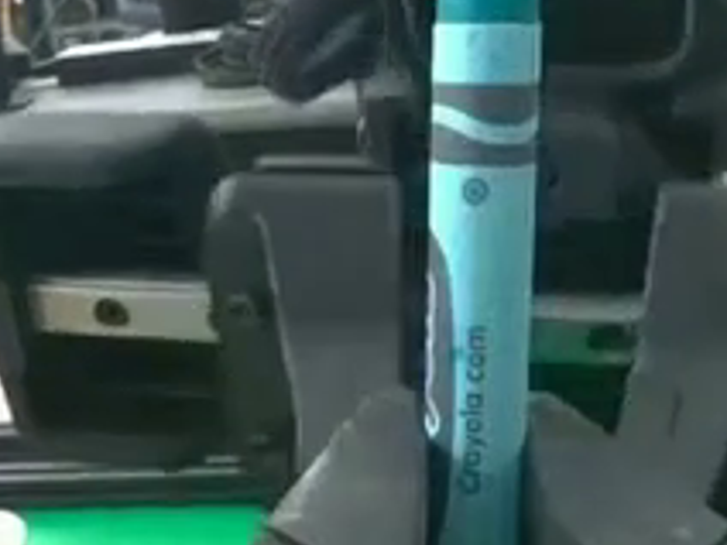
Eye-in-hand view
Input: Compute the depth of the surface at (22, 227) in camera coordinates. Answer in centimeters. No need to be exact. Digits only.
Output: 18
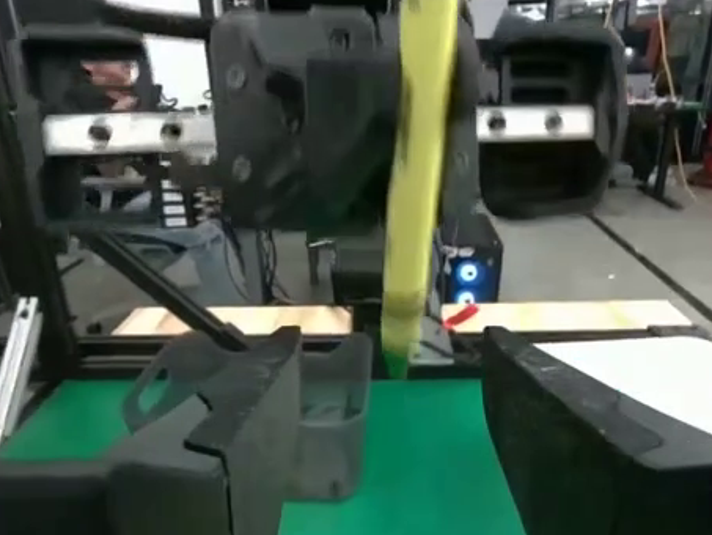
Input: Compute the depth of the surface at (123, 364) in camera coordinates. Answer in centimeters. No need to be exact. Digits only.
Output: 60
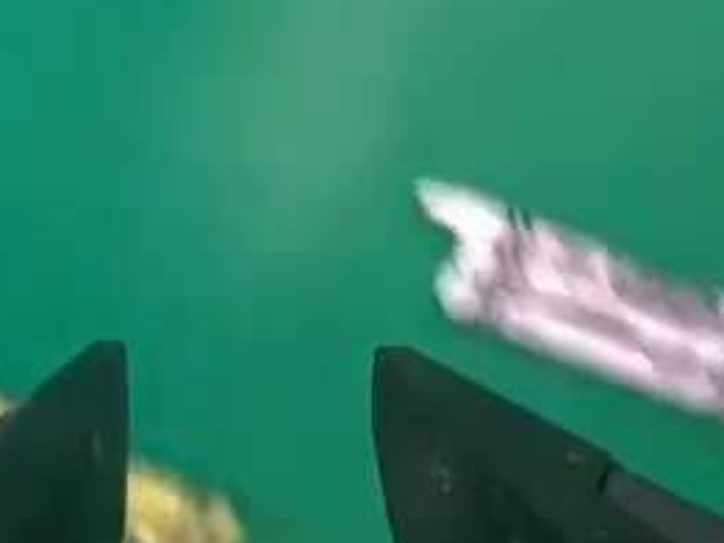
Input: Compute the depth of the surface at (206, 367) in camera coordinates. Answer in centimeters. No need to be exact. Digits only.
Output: 21
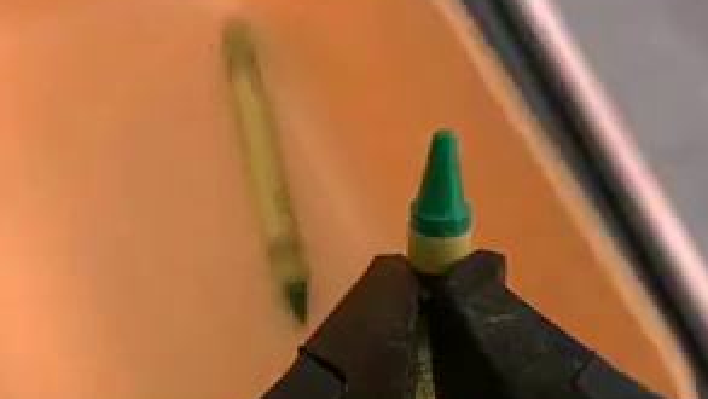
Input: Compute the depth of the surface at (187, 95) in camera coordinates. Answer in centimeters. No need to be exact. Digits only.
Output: 23
